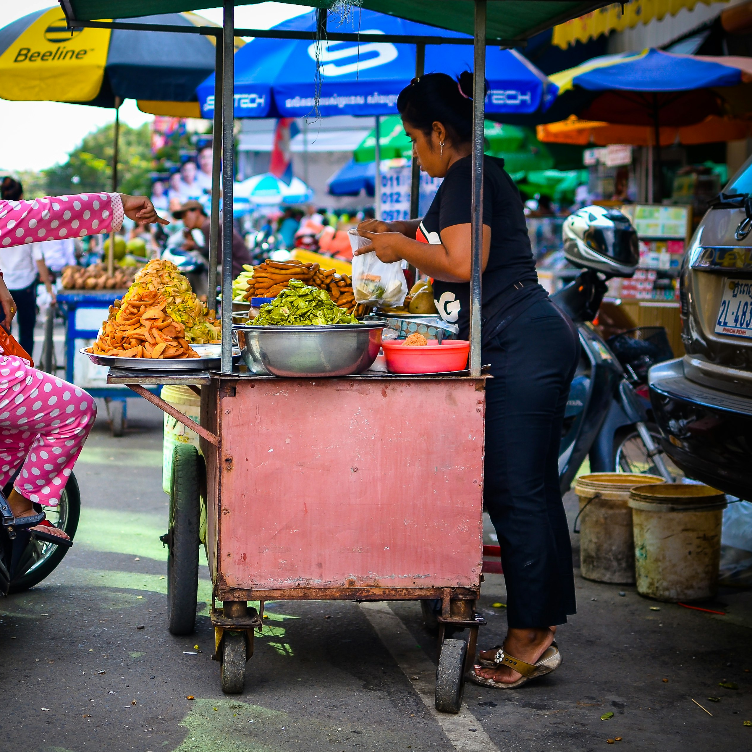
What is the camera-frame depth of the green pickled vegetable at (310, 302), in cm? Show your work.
Opposite edges: (248, 321), (358, 321)
Real size across the view ≈ 37.1 cm
Size in pixels = 358 − 248 = 110 px
Focal length ≈ 980 px
Distance = focal length × real size ÷ size in pixels = 980 × 37.1 ÷ 110 = 330.5 cm
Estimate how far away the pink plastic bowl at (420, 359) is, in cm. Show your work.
Opposite edges: (382, 348), (469, 349)
Real size across the view ≈ 28.8 cm
Size in pixels = √((469 − 382)² + (349 − 348)²) = 87 px
Distance = focal length × real size ÷ size in pixels = 980 × 28.8 ÷ 87 = 324.4 cm
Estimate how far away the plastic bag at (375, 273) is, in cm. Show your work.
Opposite edges: (356, 230), (356, 301)
Real size across the view ≈ 29.1 cm
Size in pixels = 301 − 230 = 71 px
Distance = focal length × real size ÷ size in pixels = 980 × 29.1 ÷ 71 = 401.7 cm
